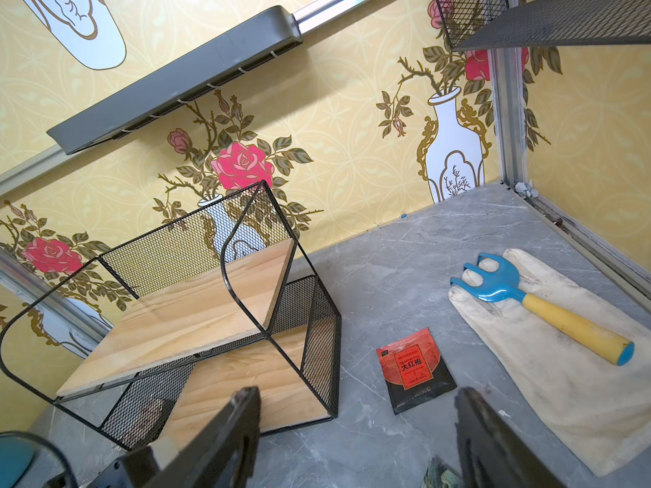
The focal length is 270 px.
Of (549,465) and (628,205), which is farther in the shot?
(628,205)

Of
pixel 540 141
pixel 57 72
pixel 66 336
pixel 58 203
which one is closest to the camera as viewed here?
pixel 540 141

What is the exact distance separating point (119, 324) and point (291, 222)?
37.1cm

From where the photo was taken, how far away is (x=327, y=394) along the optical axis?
1.154ft

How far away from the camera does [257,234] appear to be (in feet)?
2.086

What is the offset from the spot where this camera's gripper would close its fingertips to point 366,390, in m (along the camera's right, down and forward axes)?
(0.046, 0.127, 0.259)

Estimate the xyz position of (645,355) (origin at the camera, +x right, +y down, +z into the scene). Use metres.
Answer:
(0.312, 0.101, 0.235)

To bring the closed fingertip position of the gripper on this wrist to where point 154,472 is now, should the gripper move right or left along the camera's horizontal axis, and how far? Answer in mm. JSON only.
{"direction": "left", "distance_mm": 159}

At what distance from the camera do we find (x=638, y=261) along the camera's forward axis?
13.54 inches

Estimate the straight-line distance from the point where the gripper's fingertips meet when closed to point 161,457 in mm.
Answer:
268

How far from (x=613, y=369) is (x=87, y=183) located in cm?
92.6

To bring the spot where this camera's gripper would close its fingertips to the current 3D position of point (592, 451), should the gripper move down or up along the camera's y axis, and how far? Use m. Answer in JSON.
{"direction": "down", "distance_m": 0.117}

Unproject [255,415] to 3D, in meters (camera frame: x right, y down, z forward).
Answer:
(-0.024, 0.055, 0.097)

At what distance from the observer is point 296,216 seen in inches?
26.62

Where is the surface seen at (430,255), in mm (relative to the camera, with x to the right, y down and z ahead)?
(196, 19, 489)

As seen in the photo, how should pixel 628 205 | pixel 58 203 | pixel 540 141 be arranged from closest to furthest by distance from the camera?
pixel 628 205
pixel 540 141
pixel 58 203

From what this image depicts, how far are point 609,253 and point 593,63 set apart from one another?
0.842 feet

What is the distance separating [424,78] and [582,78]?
248mm

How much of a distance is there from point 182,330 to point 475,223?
49.8 centimetres

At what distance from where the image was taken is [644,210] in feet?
1.033

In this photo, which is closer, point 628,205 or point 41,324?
point 628,205

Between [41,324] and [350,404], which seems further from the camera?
[41,324]

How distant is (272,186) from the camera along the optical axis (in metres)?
0.640

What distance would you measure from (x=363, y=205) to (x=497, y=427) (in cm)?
60.1

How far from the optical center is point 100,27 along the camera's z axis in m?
0.509

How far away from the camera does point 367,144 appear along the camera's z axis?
585 millimetres

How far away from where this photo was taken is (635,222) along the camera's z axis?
331mm
